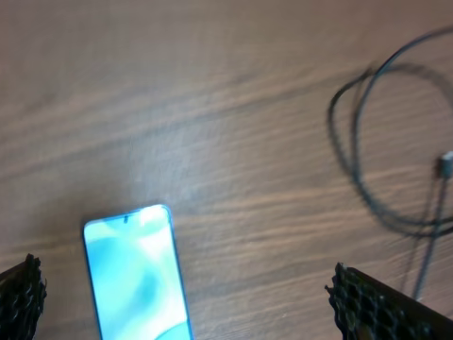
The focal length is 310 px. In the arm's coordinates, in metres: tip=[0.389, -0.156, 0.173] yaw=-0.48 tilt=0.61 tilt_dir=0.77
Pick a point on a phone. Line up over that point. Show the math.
Phone: pixel (129, 239)
Where the gripper would land: (144, 231)
Error right in the image ≈ -0.012 m
Error up in the image ≈ -0.006 m
Image right, in the arm's axes = (cos(yaw), sin(yaw)) = (cos(-0.48), sin(-0.48)) = (0.887, -0.462)
Image up, in the arm's axes = (-sin(yaw), cos(yaw)) = (0.462, 0.887)
Move = error right * image right + error up * image up = -0.012 * (0.887, -0.462) + (-0.006) * (0.462, 0.887) = (-0.013, 0.000) m
New position = tip + move = (0.389, -0.156) + (-0.013, 0.000) = (0.376, -0.156) m
Distance to move = sqrt((-0.013)^2 + 0.000^2) = 0.013 m
Already lined up (within 0.02 m)? 0.013 < 0.02, so yes
